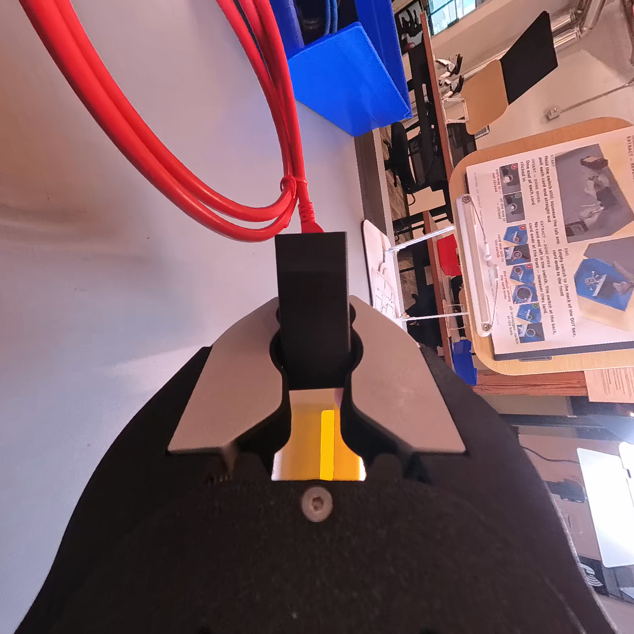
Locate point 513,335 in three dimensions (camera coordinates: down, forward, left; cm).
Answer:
(2.7, 38.9, -28.6)

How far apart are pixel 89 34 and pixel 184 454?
220 millimetres

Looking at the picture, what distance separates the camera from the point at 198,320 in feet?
0.57

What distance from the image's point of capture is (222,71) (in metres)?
0.22

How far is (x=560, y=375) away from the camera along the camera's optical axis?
2104 mm

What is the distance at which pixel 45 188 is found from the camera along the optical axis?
0.389 ft

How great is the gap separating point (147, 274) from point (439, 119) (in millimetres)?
2018

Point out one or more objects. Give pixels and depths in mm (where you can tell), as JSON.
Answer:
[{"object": "blue bin", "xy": [343, 75], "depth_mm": 292}, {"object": "black switch", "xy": [312, 291], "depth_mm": 86}, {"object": "red cord", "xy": [137, 137]}, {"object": "white stand", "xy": [380, 274], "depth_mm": 480}, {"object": "instruction board", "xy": [549, 240], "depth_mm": 378}]

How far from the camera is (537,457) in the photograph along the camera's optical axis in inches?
95.02

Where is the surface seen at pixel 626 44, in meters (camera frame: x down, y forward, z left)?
(-3.360, 3.289, -3.819)

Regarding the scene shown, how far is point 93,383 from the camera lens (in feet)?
0.40

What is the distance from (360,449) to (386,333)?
0.04 m

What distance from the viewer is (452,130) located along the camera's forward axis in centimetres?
212.5

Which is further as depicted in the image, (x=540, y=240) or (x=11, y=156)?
(x=540, y=240)

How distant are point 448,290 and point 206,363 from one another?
2013 mm

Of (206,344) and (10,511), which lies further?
(206,344)

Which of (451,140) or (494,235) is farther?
(451,140)

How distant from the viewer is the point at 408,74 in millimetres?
3917
